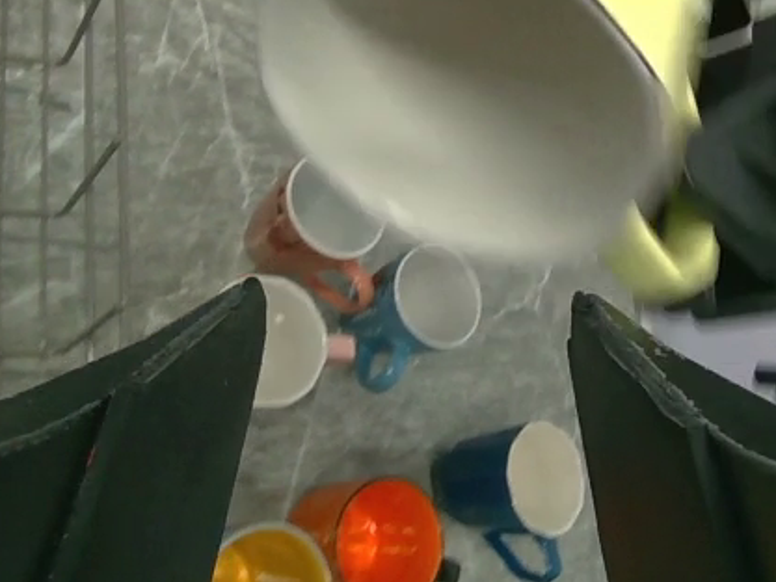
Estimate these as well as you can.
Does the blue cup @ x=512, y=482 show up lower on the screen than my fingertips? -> Yes
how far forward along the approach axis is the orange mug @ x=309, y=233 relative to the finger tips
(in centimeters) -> 25.6 cm
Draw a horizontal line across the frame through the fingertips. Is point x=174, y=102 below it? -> No
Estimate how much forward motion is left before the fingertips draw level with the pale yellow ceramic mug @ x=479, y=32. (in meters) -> 0.037 m
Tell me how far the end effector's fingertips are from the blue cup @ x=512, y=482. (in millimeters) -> 428 mm
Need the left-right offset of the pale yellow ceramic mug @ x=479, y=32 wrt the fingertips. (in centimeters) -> Right: 1.2 cm
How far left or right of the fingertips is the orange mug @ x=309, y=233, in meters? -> Left: 0.099 m
